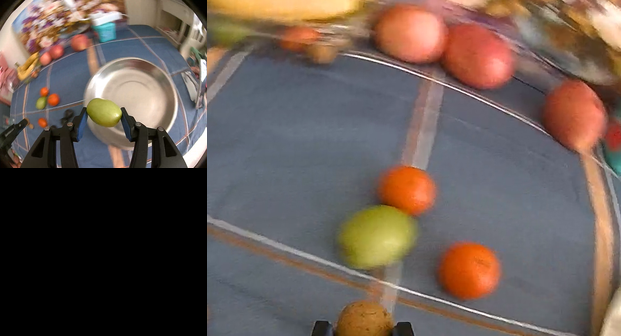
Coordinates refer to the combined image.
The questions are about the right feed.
Along the camera's viewing axis, the brown kiwi at (363, 331) is 109 millimetres out.
Measured from the camera, point (594, 271) is 267 millimetres away.
Measured from the camera, the tablecloth at (247, 147) is 231 millimetres away.
Straight-line distance, the green mango at (377, 236) to point (338, 102): 144 millimetres.
Measured from the camera, the green mango at (377, 236) is 189 millimetres away.
Of point (578, 64) and point (438, 108), the camera is farther from point (578, 64).
